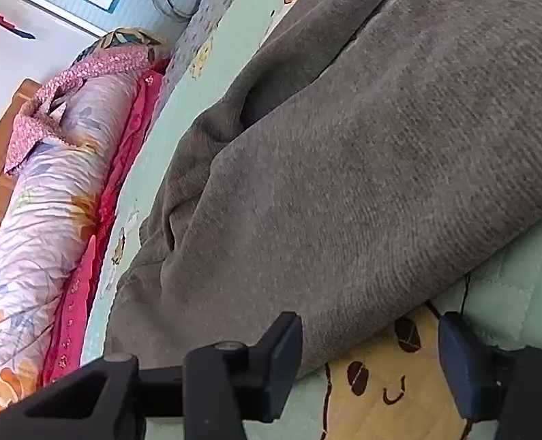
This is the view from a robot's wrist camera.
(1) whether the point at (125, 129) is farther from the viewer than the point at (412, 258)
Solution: yep
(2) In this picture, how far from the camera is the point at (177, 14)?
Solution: 2495 millimeters
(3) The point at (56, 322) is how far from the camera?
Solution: 969 millimeters
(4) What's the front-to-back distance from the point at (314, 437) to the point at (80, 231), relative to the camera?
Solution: 929 millimeters
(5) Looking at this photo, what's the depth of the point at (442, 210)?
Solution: 150 millimeters
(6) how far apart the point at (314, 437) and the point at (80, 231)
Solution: 1037 millimeters
